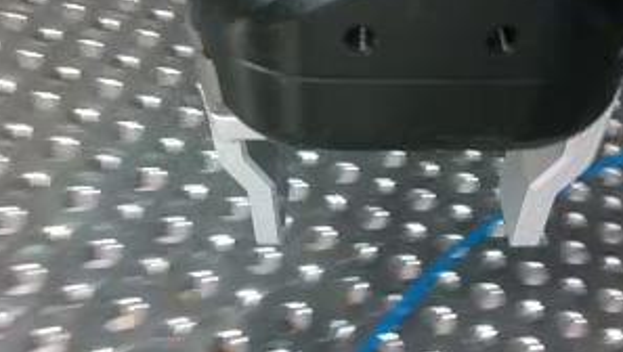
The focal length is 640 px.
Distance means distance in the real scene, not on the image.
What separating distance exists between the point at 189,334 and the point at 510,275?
4.06 inches

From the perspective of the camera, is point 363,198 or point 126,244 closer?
point 126,244

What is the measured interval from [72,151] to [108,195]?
2.0 centimetres

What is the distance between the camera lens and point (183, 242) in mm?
190

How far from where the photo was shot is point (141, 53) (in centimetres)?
23.4

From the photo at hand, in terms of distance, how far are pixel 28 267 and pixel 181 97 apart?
77 mm

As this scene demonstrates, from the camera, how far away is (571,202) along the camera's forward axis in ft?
0.75

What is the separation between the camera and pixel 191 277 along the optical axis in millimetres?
183

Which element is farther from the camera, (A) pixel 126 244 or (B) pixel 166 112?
(B) pixel 166 112

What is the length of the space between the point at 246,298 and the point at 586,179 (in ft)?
0.46

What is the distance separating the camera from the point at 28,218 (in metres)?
0.19

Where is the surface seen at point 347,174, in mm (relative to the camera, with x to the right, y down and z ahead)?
(12, 0, 217)

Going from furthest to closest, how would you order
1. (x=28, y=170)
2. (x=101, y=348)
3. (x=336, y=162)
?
(x=336, y=162), (x=28, y=170), (x=101, y=348)

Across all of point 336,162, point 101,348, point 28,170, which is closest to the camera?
point 101,348

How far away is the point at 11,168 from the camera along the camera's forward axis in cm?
19.5

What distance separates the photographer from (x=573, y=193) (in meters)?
0.23

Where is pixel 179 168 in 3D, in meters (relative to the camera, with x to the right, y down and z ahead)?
(-0.042, -0.002, 0.206)

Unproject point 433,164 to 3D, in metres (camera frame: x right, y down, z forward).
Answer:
(0.044, -0.004, 0.227)

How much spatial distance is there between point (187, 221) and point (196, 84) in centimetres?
5.8

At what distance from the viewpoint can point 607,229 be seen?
0.738 feet

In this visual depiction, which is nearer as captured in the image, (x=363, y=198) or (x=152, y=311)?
(x=152, y=311)

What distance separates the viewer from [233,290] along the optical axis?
0.600 ft

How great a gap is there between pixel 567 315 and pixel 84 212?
15.2 centimetres
